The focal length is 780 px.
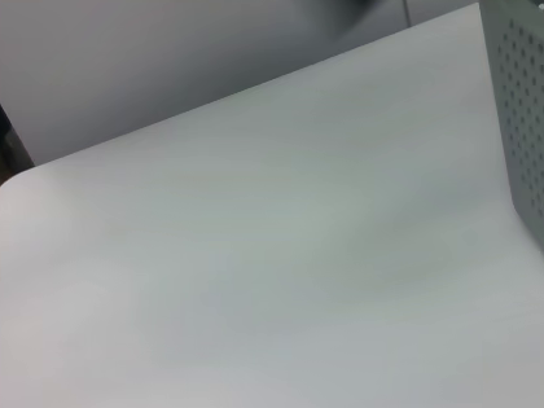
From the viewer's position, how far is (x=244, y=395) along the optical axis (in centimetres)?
41.3

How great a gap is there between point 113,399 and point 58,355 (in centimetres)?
6.5

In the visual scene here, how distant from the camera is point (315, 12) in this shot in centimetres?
74.7

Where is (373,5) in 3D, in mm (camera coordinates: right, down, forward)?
(96, -187, 750)

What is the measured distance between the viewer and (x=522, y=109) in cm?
37.5

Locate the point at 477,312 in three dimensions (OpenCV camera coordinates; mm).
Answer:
(109, 58, 411)

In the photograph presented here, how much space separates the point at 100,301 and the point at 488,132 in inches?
11.33

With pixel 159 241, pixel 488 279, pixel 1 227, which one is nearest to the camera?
pixel 488 279

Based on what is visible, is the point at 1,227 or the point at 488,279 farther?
the point at 1,227

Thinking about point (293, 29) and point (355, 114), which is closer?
point (355, 114)

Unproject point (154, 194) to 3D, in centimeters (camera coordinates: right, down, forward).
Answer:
(-9.1, -0.7, 61.3)

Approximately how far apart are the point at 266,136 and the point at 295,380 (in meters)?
0.271

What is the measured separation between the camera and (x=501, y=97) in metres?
0.401

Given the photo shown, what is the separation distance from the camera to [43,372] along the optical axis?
0.480 m

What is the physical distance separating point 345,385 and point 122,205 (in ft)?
0.922

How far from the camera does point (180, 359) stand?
17.78 inches

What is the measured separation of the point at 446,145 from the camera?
546 mm

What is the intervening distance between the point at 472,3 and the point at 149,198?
37.2 cm

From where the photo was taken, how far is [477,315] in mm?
409

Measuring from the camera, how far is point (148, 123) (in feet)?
2.555

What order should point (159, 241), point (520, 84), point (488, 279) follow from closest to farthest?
point (520, 84), point (488, 279), point (159, 241)

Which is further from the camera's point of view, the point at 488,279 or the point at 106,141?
the point at 106,141

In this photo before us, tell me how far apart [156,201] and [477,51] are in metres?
0.287
